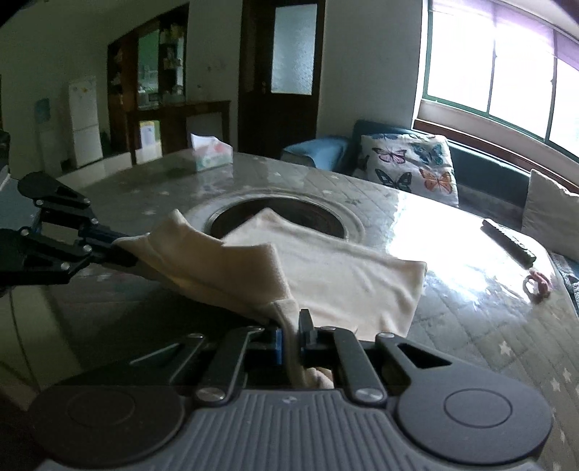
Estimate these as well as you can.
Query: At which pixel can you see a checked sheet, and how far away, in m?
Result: I can't see the checked sheet here.
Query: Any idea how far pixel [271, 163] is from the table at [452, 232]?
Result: 0.520 meters
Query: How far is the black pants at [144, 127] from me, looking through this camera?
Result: I can't spot any black pants.
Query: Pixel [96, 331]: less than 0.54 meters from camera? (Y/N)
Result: Y
